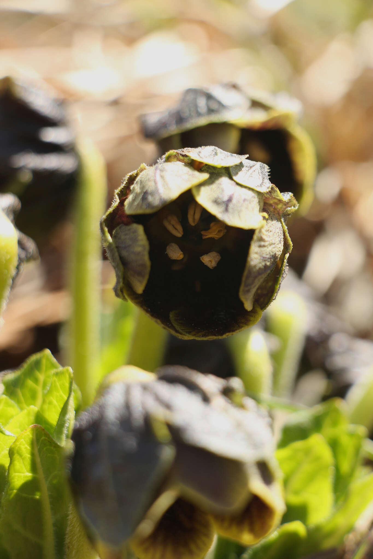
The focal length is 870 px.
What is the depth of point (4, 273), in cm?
9.6
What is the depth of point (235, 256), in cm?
9.3
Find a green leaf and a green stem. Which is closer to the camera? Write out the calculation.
Green leaf: at (307, 479), depth ≈ 11.0 cm
Green stem: at (87, 270), depth ≈ 13.7 cm
Compare the depths: 11.0 < 13.7
Closer: green leaf
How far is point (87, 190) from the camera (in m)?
0.14
